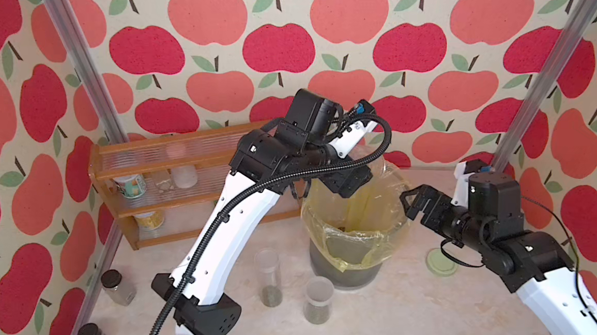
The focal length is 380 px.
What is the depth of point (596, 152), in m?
0.840
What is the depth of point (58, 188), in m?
0.899
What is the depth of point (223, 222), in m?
0.493
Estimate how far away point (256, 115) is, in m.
1.117
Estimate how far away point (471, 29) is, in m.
0.934
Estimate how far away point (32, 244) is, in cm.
80.0
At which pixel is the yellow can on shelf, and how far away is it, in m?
(149, 224), 1.044 m
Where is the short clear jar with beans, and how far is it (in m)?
(319, 301), 0.827 m
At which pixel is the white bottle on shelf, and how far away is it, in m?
(184, 174), 0.967 m
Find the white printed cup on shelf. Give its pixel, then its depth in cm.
(131, 187), 93.0 cm
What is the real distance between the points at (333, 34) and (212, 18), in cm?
29.8
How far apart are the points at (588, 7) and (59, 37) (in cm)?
121.8
